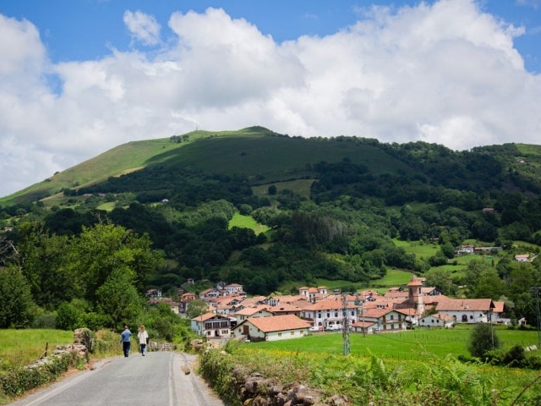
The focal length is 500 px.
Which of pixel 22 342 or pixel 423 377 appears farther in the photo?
pixel 22 342

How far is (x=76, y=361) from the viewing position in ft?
71.0

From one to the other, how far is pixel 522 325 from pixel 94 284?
64.7 metres

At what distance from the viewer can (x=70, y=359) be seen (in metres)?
20.8

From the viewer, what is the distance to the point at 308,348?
65326 mm

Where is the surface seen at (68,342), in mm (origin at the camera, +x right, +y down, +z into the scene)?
(-10756, 7416, 26360)

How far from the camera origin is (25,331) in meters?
30.4

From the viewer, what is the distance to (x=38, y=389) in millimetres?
15726

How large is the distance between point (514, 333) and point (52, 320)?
193 ft

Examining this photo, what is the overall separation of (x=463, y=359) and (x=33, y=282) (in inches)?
1847

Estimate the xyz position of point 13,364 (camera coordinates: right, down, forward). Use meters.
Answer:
(-8.18, 5.14, 15.66)

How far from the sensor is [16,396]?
558 inches

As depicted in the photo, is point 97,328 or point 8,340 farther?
point 97,328

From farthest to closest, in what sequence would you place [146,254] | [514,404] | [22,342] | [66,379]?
1. [146,254]
2. [22,342]
3. [66,379]
4. [514,404]

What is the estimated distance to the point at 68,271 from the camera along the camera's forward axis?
53801 mm

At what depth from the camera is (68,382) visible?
55.5 ft

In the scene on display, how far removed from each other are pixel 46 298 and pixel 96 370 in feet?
145

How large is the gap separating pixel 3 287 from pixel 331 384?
38.4m

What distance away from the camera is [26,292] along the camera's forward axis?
135 ft

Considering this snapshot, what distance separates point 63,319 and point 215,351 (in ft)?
94.6

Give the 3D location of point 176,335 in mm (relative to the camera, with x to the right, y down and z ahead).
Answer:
(-11250, 15777, 59248)

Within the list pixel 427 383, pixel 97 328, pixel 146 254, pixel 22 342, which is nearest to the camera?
pixel 427 383

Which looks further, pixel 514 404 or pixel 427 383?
pixel 427 383
